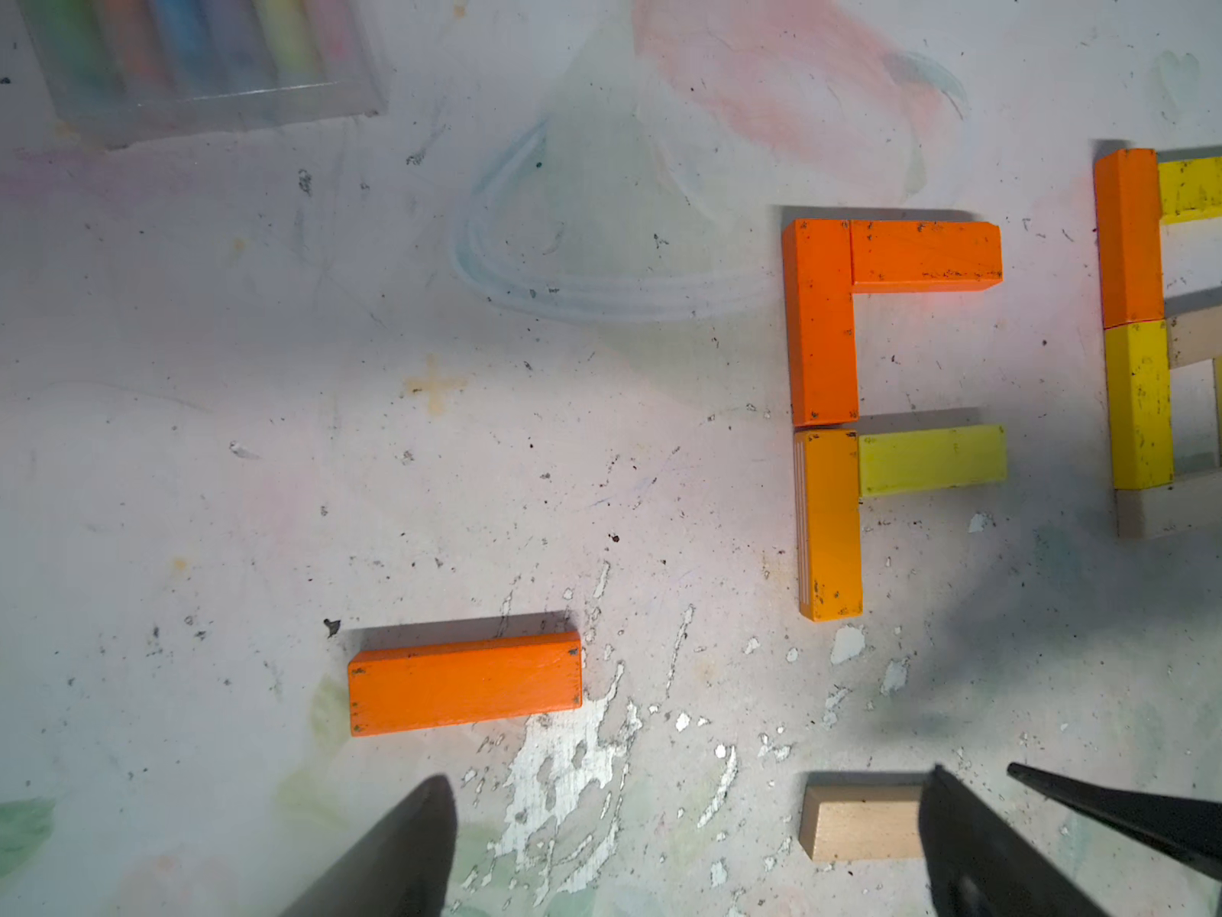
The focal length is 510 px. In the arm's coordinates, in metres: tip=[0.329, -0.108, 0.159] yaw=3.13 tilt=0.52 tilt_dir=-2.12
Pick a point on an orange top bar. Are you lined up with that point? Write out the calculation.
Orange top bar: at (1127, 176)
Where the gripper would land: (597, 601)
Error right in the image ≈ 0.290 m
Error up in the image ≈ 0.206 m
Image right, in the arm's axes = (cos(yaw), sin(yaw)) = (cos(3.13), sin(3.13)) = (-1.000, 0.012)
Image up, in the arm's axes = (-sin(yaw), cos(yaw)) = (-0.012, -1.000)
Move = error right · image right + error up · image up = 0.290 · (-1.000, 0.012) + 0.206 · (-0.012, -1.000) = (-0.292, -0.203) m
Goal = tip + move = (0.329, -0.108) + (-0.292, -0.203) = (0.037, -0.311) m
Length of the move = √((-0.292)² + (-0.203)²) = 0.356 m
Lined up (within 0.02 m)? 0.356 ≥ 0.02, so no
